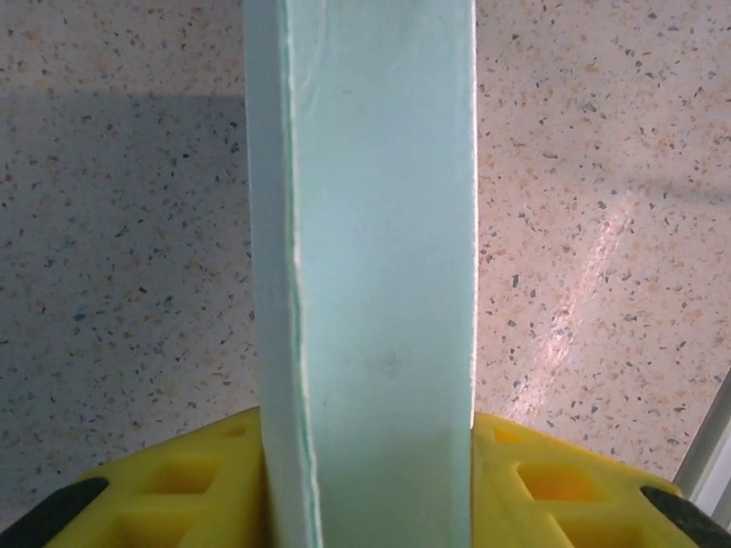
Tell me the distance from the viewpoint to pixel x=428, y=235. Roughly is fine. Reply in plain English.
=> 74 millimeters, roughly.
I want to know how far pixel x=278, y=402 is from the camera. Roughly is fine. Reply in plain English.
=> 72 millimeters from the camera.
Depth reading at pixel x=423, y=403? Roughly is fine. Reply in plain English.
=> I'd say 75 millimeters.
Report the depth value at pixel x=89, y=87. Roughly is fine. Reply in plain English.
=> 188 millimeters from the camera.
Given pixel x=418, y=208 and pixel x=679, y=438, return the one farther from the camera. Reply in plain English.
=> It would be pixel x=679, y=438.
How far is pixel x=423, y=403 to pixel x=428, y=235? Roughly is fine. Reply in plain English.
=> About 28 millimeters.
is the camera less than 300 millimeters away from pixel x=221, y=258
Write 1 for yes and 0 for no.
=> 1
